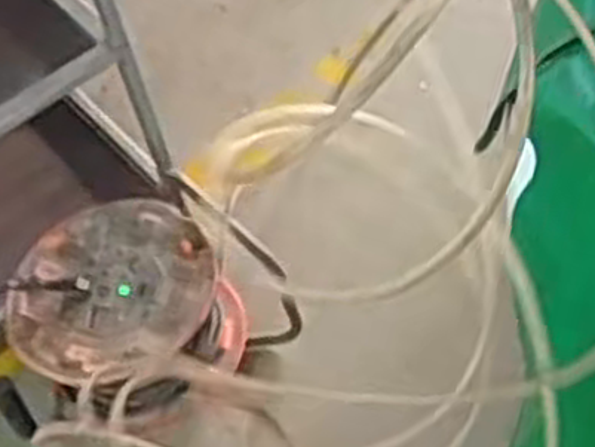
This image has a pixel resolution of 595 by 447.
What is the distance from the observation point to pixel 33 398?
184.3 centimetres

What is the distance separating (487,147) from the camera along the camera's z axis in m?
1.315

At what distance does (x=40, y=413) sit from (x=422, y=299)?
609 mm

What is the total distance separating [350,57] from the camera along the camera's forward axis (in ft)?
7.273

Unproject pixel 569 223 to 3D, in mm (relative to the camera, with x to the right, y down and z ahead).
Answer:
(267, 1, 1103)

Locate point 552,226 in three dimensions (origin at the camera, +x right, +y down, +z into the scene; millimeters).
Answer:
(258, 4, 1136)

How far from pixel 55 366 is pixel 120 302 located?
12.4 cm

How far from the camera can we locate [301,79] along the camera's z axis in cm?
226.5

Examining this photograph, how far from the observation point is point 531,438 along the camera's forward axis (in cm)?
120.7

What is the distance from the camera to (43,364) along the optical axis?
5.660ft

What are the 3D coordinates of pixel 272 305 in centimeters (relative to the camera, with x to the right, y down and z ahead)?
(-3.5, 12.8, 186.6)

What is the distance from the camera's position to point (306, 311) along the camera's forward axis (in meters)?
1.885

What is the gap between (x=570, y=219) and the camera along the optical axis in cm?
110.1

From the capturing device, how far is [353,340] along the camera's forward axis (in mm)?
1884
